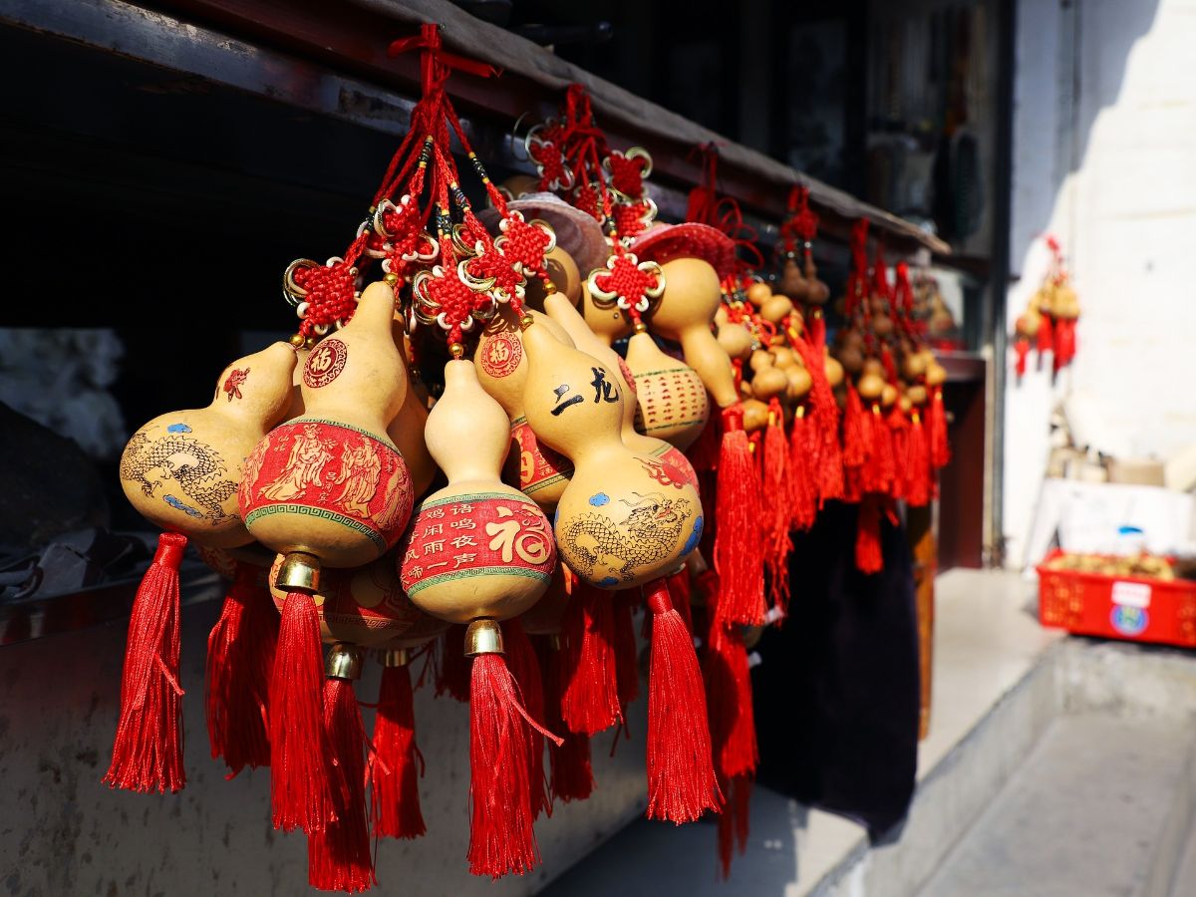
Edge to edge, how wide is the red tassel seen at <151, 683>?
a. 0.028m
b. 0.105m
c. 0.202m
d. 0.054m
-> a
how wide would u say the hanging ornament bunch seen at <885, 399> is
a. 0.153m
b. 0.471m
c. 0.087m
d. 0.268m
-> c
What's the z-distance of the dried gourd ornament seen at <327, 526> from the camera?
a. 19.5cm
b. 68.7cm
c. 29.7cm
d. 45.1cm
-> b
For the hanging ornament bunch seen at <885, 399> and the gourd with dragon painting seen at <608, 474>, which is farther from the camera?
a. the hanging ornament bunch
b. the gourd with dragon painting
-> a
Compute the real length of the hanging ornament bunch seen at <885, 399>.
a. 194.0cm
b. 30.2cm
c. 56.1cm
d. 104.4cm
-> b
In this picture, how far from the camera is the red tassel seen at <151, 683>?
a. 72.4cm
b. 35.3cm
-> a
